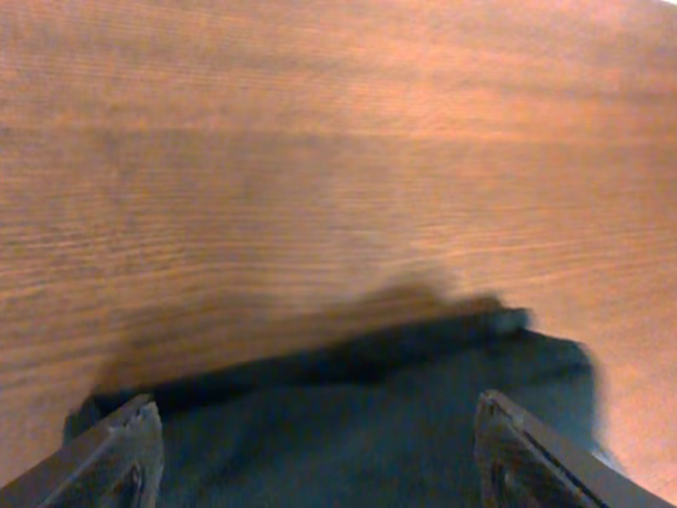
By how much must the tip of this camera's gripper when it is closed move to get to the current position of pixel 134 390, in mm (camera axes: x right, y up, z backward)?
(-77, -20, -84)

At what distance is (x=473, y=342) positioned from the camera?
263 millimetres

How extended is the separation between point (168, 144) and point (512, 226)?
0.211 metres

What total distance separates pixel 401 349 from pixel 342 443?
0.060m

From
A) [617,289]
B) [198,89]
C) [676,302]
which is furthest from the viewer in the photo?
[676,302]

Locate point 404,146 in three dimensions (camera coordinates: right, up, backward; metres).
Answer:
(0.037, 0.061, -0.260)

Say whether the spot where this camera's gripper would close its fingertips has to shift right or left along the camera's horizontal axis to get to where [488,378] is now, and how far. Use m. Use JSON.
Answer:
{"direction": "right", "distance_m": 0.083}

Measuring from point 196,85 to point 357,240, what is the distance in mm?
107

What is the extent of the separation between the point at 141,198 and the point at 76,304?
50mm

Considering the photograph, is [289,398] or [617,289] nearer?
[289,398]

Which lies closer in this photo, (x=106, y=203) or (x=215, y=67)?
(x=106, y=203)

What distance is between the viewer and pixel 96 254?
0.179m

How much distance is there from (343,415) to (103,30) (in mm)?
199

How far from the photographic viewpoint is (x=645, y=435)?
330 millimetres

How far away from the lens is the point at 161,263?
19.0 cm

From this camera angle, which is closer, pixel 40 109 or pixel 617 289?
pixel 40 109

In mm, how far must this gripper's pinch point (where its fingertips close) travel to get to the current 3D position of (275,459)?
111

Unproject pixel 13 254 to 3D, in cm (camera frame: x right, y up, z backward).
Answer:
(-12.1, 0.0, -16.5)

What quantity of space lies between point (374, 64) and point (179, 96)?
11.3 cm

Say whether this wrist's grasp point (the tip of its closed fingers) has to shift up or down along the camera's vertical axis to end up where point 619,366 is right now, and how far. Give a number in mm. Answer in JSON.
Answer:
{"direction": "down", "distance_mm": 45}

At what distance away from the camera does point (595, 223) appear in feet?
1.104

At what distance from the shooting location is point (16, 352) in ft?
0.530

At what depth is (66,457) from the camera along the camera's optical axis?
6.5 cm

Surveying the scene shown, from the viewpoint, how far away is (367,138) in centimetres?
24.9

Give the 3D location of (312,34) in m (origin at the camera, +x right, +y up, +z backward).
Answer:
(-0.014, 0.116, -0.241)

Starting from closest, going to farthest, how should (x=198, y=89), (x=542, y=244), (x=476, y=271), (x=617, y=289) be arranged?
(x=198, y=89) → (x=476, y=271) → (x=542, y=244) → (x=617, y=289)

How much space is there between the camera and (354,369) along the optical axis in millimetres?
227
